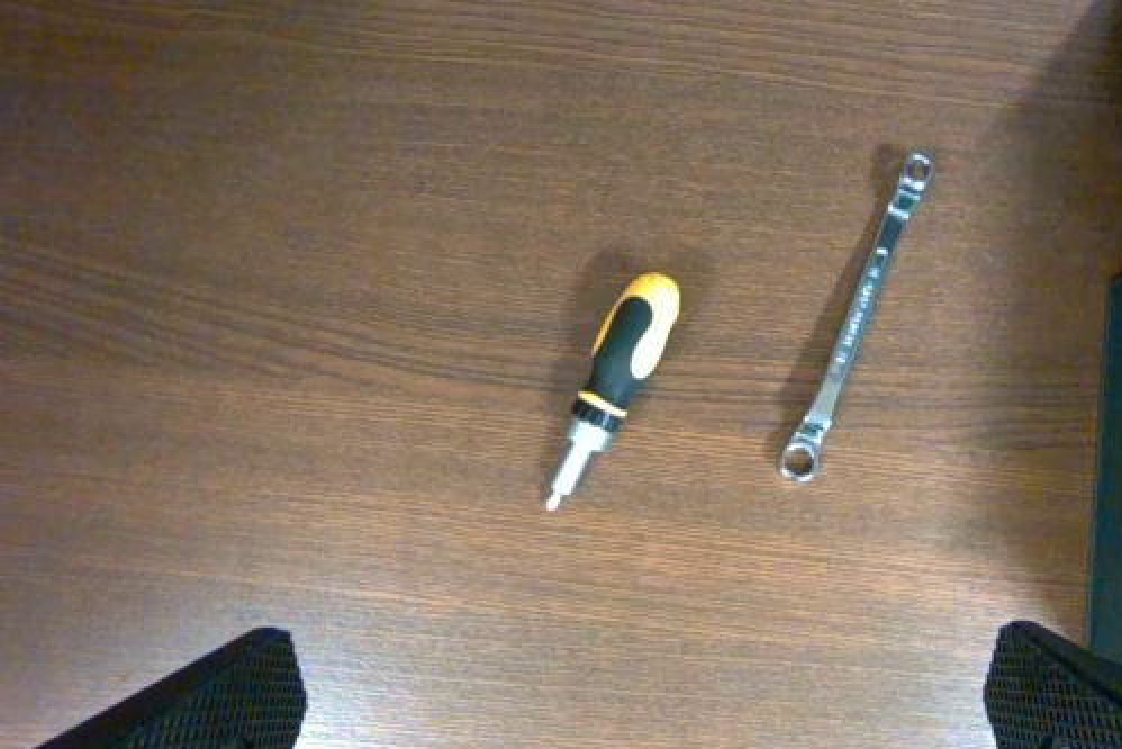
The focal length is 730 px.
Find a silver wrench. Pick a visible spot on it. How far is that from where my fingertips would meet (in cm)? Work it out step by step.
Where the fingertips would meet: pixel (641, 664), depth: about 9.5 cm
Silver wrench: pixel (799, 459), depth: about 35.0 cm
Ahead = object depth - fingertip depth = 35.0 - 9.5 = 25.5 cm
Right of the fingertips: about 7.3 cm
Down from the fingertips: about -0.8 cm
Straight-line distance = sqrt(ahead^2 + right^2 + down^2) = sqrt(25.5^2 + 7.3^2 + (-0.8)^2) = 26.5 cm
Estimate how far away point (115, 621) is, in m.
0.353
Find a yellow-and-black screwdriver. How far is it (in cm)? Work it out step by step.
Location: (639, 322)
Opposite edges: (568, 492), (658, 274)
Size in pixels = sqrt((658 - 568)^2 + (492 - 274)^2) = 236 px
Physical size: about 10.9 cm
Distance = focal length * physical size / size in pixels = 730 * 10.9 / 236 = 33.7 cm
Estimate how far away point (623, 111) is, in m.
0.365
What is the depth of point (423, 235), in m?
0.363
